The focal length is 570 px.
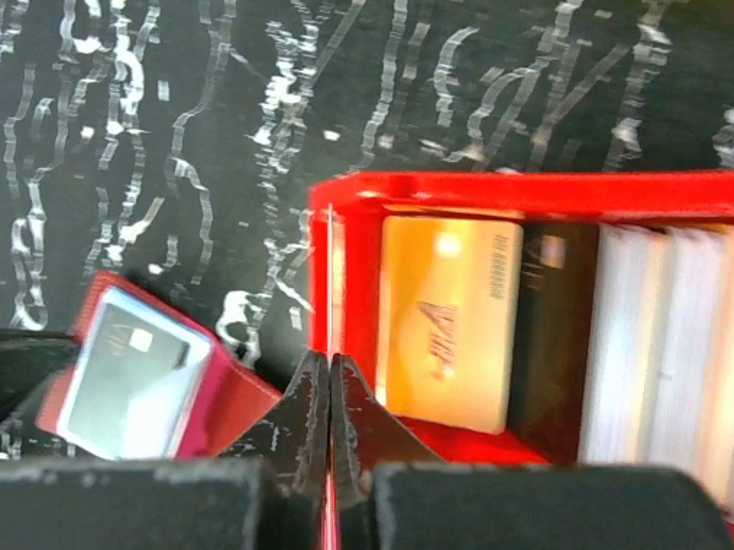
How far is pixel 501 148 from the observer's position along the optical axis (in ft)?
0.78

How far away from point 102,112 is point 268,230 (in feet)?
0.42

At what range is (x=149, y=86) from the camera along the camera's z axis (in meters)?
0.30

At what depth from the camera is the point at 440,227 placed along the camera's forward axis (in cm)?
22.8

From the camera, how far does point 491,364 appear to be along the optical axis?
0.23m

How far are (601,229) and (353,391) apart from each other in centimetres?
11.6

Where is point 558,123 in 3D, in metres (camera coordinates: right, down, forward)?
(0.075, -0.060, 0.230)

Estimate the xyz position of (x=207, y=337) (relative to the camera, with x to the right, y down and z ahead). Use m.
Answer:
(-0.083, 0.033, 0.292)

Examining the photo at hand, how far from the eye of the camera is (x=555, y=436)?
21.1cm

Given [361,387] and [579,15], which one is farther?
[579,15]

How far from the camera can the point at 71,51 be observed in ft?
1.05

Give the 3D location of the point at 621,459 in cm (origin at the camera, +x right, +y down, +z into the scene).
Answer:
(8.3, 6.0, 18.5)

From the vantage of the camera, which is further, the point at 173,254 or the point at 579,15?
the point at 173,254

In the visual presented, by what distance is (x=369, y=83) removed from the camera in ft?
0.84

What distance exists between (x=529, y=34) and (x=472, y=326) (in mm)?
118

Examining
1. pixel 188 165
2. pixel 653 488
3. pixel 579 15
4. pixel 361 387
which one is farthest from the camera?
pixel 188 165

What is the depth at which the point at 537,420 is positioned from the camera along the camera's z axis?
0.22 meters

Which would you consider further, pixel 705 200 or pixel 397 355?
pixel 397 355

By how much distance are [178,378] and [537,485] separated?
0.929 feet

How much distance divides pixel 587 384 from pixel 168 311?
213mm

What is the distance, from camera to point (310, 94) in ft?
0.88

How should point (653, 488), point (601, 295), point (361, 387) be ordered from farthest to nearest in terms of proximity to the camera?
point (601, 295) → point (361, 387) → point (653, 488)

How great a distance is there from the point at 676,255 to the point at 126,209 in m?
0.27
